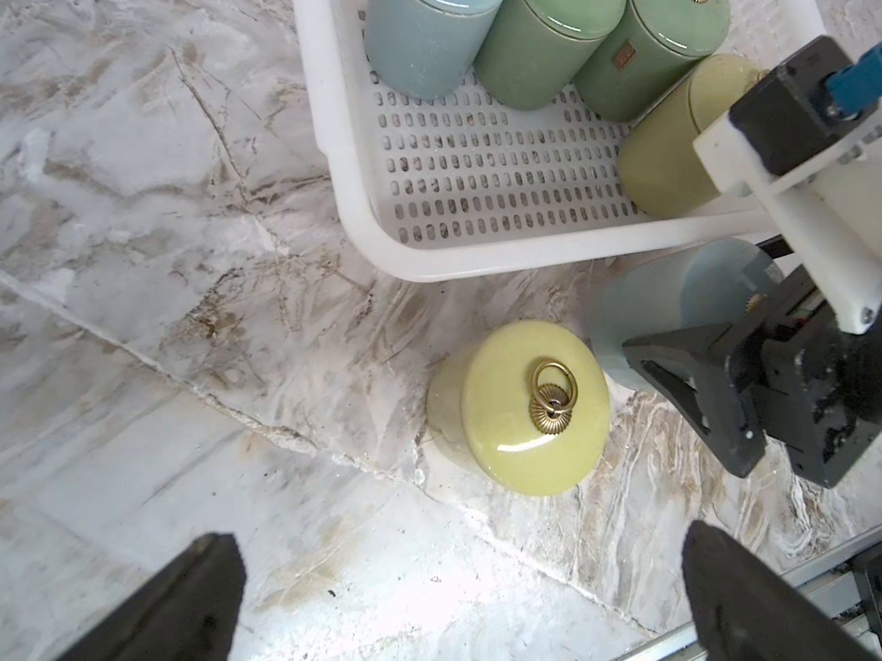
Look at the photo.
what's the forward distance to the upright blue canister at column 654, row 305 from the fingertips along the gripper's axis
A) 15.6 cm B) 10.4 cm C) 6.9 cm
A
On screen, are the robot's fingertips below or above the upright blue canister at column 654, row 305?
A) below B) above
A
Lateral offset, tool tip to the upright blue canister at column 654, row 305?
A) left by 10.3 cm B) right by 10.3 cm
B
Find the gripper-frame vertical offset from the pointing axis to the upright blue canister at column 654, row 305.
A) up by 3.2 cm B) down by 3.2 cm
B
